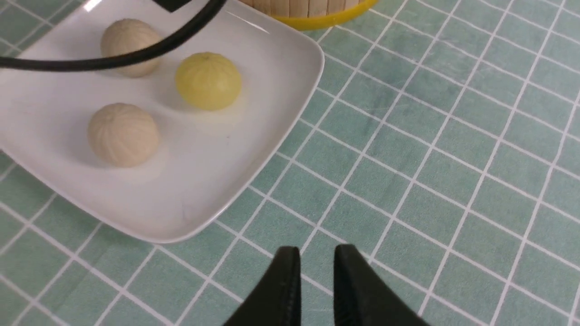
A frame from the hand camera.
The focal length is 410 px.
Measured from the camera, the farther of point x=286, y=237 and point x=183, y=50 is point x=183, y=50.
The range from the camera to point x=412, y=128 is 14.8 in.
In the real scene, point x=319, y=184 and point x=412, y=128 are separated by 4.0 in, point to point.
